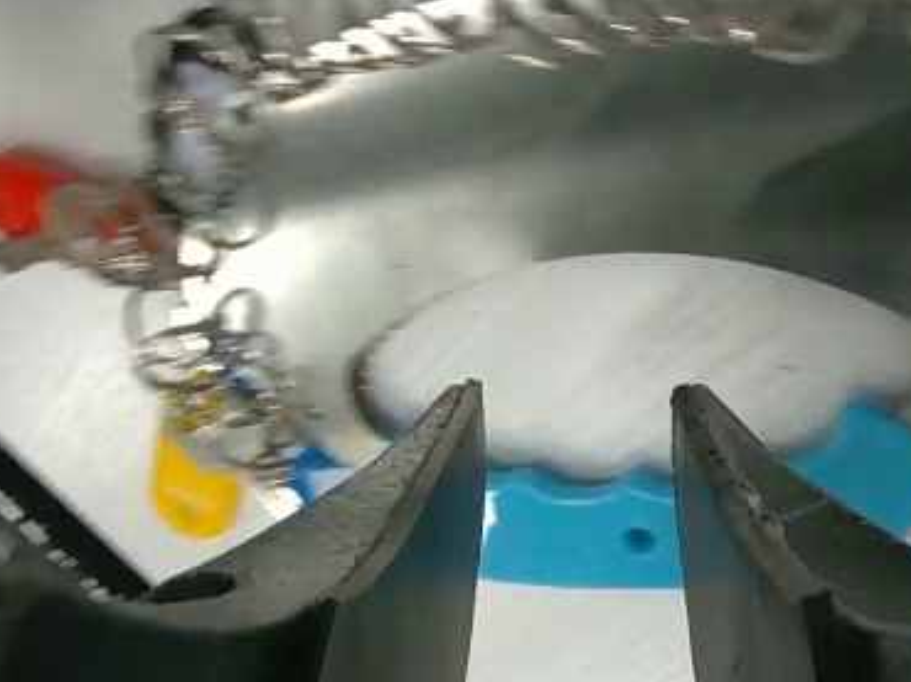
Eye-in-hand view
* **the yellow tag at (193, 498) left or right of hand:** Left
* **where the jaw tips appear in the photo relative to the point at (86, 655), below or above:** Above
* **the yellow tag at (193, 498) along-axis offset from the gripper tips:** 1 in
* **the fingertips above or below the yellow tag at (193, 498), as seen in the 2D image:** Above
